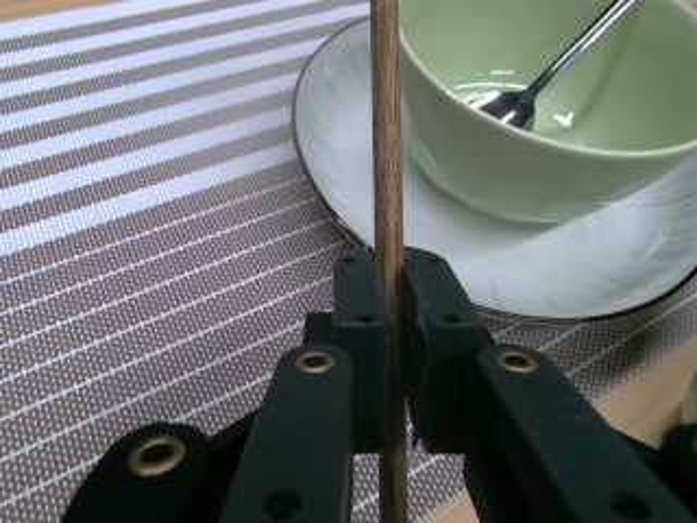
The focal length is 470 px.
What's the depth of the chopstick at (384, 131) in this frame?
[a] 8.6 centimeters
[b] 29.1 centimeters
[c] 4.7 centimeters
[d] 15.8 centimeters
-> [a]
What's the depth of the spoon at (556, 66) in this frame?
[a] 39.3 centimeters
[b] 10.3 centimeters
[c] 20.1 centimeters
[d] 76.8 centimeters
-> [c]
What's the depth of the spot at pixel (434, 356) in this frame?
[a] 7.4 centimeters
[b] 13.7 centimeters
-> [a]
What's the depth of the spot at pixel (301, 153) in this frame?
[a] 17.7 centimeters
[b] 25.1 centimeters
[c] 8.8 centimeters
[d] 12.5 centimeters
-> [a]
